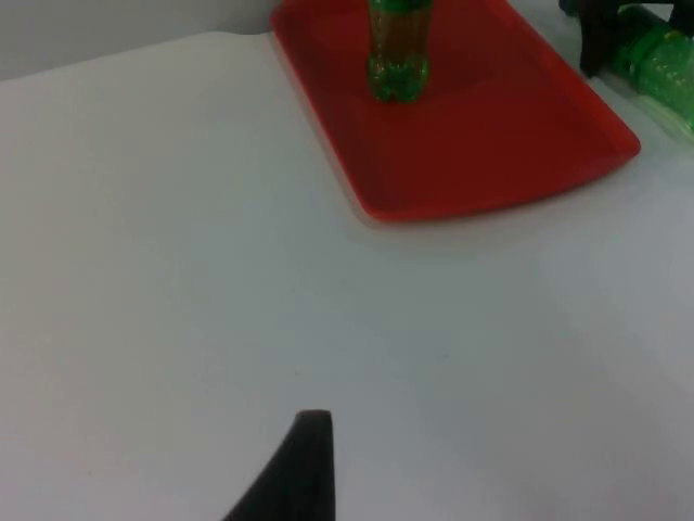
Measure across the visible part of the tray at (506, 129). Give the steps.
True size ≈ 27.1 cm
Edges: (316, 110), (611, 110)
Size in the image = 611 − 316 = 295 px
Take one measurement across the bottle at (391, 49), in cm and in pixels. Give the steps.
True size ≈ 5.1 cm
Edges: (371, 49), (427, 51)
Size in the image = √((427 − 371)² + (51 − 49)²) = 56 px
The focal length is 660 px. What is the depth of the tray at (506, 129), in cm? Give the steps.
Distance from the camera = focal length × true size ÷ size in the image = 660 × 27.1 ÷ 295 = 60.6 cm
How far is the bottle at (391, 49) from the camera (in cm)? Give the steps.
Distance from the camera = focal length × true size ÷ size in the image = 660 × 5.1 ÷ 56 = 60.1 cm
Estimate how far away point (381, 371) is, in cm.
45.3
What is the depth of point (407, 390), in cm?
44.5
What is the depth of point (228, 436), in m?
0.42
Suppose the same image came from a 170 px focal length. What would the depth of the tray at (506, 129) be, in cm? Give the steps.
Distance from the camera = focal length × true size ÷ size in the image = 170 × 27.1 ÷ 295 = 15.6 cm
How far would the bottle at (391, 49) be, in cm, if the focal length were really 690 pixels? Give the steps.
Distance from the camera = focal length × true size ÷ size in the image = 690 × 5.1 ÷ 56 = 62.8 cm
